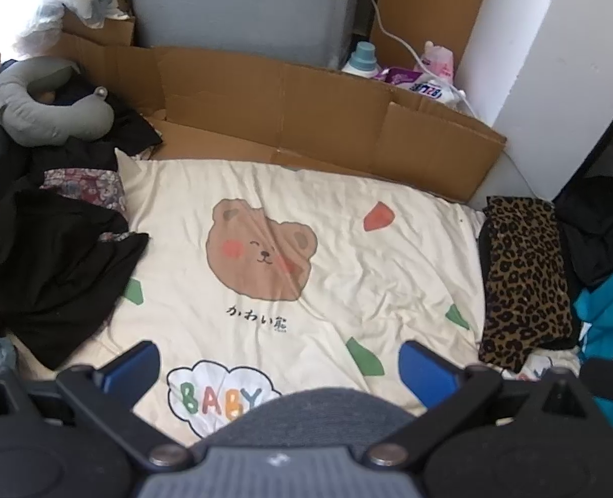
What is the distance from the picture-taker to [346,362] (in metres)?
0.560

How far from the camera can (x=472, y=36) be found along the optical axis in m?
0.746

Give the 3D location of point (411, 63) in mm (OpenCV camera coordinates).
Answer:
(248, -423, 764)

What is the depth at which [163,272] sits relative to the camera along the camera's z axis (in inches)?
23.59

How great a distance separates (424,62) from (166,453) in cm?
92.4

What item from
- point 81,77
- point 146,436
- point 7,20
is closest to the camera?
point 146,436

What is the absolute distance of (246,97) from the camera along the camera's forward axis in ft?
2.385

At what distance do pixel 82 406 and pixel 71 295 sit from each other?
0.557 meters

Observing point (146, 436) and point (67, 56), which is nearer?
point (146, 436)

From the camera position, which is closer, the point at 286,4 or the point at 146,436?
the point at 146,436

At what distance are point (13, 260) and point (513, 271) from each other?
0.838m

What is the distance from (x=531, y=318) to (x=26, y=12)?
3.766ft

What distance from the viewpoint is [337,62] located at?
2.356 feet

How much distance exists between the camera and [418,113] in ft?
2.043

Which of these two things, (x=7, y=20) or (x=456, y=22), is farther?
(x=456, y=22)

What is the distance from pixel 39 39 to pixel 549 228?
1.148m

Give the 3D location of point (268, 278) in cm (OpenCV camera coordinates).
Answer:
(-6.2, 4.8, 61.5)

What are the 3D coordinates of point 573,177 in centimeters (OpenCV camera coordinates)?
(66.8, -17.9, 75.1)

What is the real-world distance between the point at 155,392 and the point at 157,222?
0.301 metres

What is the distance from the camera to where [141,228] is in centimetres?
63.0

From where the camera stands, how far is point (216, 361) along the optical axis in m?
0.543

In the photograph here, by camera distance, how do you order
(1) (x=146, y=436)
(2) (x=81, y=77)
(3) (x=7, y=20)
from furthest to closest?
(2) (x=81, y=77), (3) (x=7, y=20), (1) (x=146, y=436)

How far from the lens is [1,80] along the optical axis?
51.7cm
